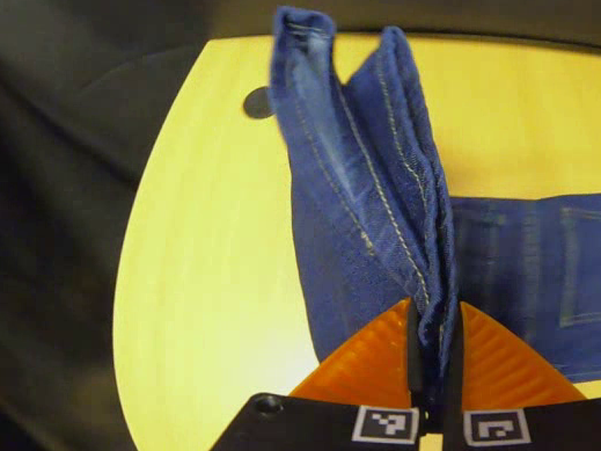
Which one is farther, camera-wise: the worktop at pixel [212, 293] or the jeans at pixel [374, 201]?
The worktop
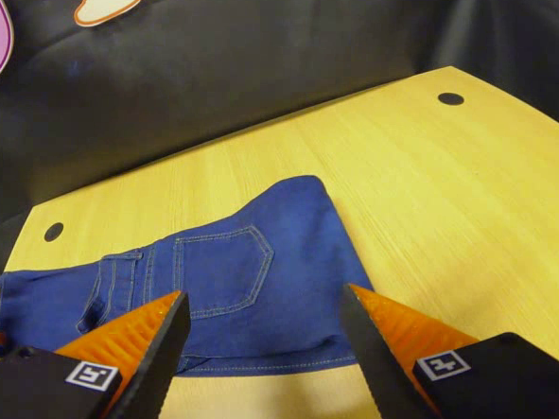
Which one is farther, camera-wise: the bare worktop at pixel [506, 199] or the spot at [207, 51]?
The spot at [207, 51]
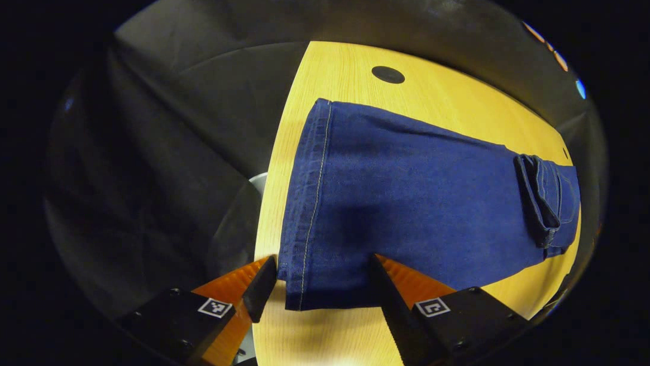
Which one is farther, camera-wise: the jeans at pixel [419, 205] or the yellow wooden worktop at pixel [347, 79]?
The yellow wooden worktop
